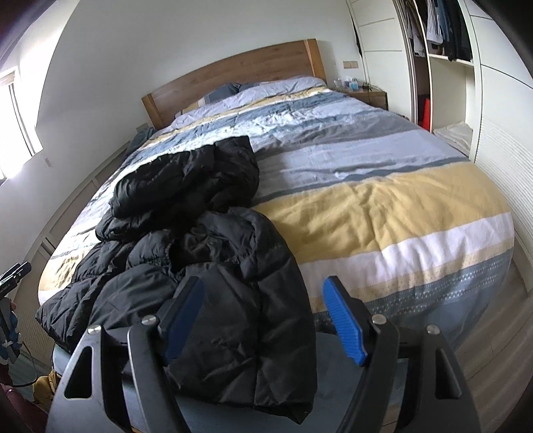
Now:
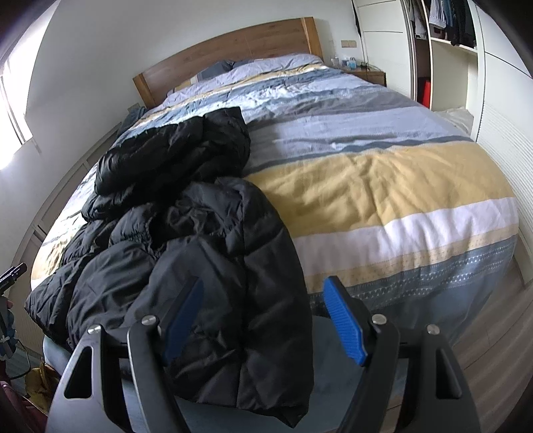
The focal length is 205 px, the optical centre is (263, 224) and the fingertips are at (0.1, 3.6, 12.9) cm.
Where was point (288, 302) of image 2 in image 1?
[296, 320]
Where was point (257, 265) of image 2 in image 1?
[269, 289]
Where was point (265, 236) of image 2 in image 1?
[275, 264]
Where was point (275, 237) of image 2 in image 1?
[284, 265]
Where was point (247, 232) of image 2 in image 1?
[260, 260]
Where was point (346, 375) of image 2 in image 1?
[346, 382]
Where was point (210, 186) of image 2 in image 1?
[224, 216]
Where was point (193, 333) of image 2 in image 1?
[217, 344]
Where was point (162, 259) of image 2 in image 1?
[183, 283]
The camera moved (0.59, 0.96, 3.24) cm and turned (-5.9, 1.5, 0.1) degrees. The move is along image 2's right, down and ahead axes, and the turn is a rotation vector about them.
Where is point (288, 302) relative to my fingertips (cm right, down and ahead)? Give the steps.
In image 1: (296, 320)
Lens distortion: small
Without the rotation = (296, 320) rotated by (5.9, -1.5, -0.1) degrees = (289, 295)
Shift in y = 295 - 302 = -7 px, too small to triangulate
Estimated depth ~ 14.1 cm
Right of the camera ~ 1.8 cm
Down from the camera ~ 5.7 cm
Offset = (right, down, depth) - fingertips = (1.8, 5.7, 14.1) - (0.1, 3.6, 12.9) = (1.7, 2.1, 1.2) cm
Would the fingertips close on that exact spot? no
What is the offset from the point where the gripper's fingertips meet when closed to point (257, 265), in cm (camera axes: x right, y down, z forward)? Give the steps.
In image 1: (269, 289)
Lens distortion: small
Without the rotation = (269, 289) rotated by (5.9, -1.5, -0.1) degrees = (264, 266)
Shift in x = 264 - 257 = 7 px, too small to triangulate
Estimated depth ~ 17.1 cm
Right of the camera = (x - centre x) * depth / focal length = (257 - 263) * 17.1 / 205 = -0.5 cm
Down from the camera = (y - centre y) * depth / focal length = (265 - 224) * 17.1 / 205 = 3.4 cm
Offset = (right, down, depth) - fingertips = (-0.5, 3.4, 17.1) - (0.1, 3.6, 12.9) = (-0.6, -0.2, 4.2) cm
Would the fingertips close on that exact spot? no
